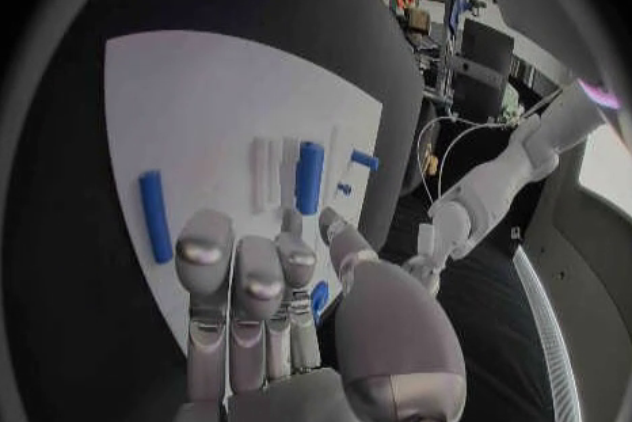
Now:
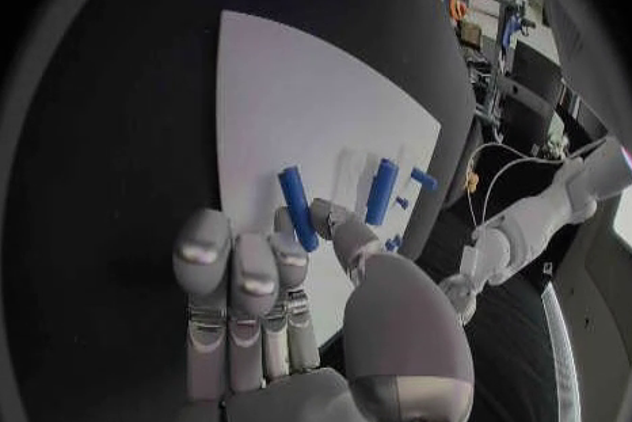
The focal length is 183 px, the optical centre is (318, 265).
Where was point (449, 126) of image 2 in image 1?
[391, 105]
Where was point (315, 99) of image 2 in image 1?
[212, 91]
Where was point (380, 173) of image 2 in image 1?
[303, 157]
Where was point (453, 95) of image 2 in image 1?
[393, 73]
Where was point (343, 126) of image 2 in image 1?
[252, 114]
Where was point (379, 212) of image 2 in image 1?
[310, 199]
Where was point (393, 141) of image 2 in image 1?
[321, 123]
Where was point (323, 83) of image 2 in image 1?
[220, 72]
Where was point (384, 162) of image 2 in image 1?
[307, 145]
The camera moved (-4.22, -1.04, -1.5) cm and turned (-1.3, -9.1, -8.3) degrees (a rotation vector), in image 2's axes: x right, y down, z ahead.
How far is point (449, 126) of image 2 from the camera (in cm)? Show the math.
Same point in image 1: (391, 105)
Lens distortion: too large to triangulate
Estimated depth ≈ 31.8 cm
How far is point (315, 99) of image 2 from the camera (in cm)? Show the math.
Same point in image 1: (212, 91)
Lens distortion: too large to triangulate
Estimated depth ≈ 11.7 cm
